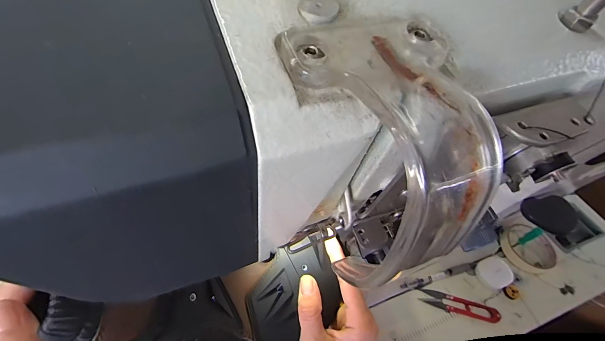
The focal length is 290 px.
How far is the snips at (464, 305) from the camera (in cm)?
45.8
